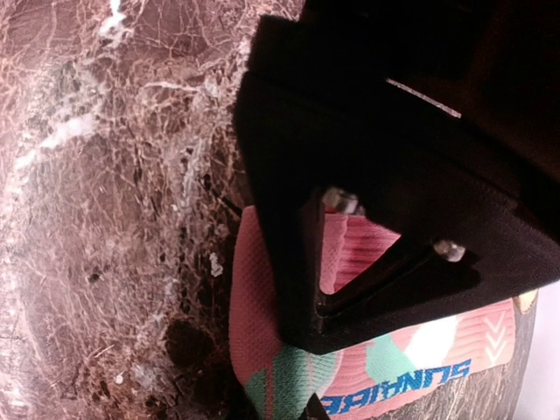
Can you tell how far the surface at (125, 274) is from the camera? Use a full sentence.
Along the camera's viewing axis, the surface at (125, 274) is 3 in out.
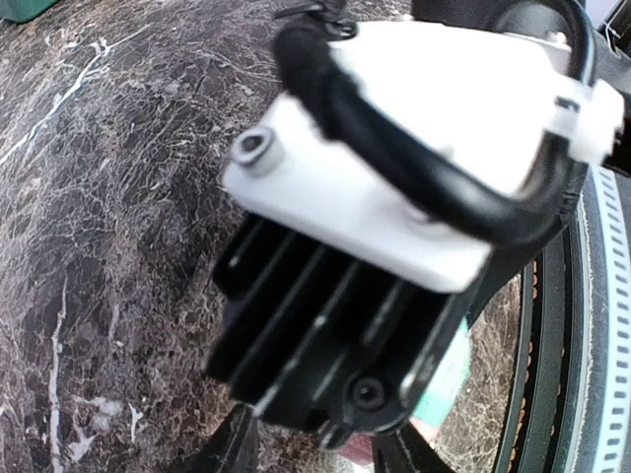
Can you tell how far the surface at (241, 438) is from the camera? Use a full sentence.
Along the camera's viewing axis, the surface at (241, 438) is 3 in out.
